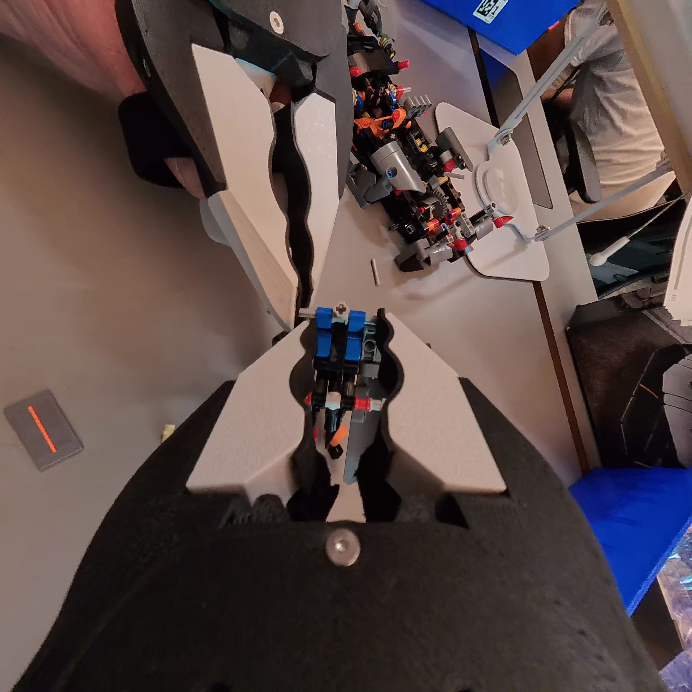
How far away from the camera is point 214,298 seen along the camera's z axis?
0.186 metres

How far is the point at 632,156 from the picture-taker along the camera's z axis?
827mm

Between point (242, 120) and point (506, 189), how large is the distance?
378 millimetres

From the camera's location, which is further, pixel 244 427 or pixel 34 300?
pixel 34 300

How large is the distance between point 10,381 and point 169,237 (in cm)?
10.6

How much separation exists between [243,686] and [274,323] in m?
0.179

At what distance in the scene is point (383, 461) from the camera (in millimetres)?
75

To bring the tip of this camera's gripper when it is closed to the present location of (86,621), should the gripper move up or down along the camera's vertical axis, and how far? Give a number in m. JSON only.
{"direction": "down", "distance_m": 0.057}

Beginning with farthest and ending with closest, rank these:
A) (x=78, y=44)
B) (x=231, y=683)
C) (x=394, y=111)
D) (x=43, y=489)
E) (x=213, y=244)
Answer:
(x=394, y=111) > (x=213, y=244) > (x=43, y=489) > (x=78, y=44) > (x=231, y=683)

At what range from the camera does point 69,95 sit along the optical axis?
17.0cm

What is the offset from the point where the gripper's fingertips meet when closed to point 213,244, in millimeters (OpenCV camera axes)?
(-89, -52, 40)

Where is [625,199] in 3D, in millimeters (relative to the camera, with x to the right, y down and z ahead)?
(764, -401, 794)

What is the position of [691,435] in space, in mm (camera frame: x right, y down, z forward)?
(354, 92, 298)

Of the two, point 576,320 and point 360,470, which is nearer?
point 360,470

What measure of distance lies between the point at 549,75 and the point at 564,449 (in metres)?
0.397

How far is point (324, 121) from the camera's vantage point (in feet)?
0.428

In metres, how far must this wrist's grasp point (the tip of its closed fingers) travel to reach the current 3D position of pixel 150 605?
0.125

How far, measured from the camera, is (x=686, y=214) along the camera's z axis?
0.646 ft

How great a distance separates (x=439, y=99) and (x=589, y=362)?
1.243 ft

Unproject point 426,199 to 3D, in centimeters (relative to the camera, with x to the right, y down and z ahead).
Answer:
(7.6, -13.9, 27.6)

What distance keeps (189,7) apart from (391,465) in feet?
0.478

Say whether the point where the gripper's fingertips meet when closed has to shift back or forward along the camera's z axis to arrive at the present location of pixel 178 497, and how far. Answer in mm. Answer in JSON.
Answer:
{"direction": "back", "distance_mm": 92}

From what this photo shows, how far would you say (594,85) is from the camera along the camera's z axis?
2.551 ft

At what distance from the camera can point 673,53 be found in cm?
20.1

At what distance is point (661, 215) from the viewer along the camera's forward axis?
2.566 ft

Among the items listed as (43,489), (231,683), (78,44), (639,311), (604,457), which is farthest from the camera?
(604,457)
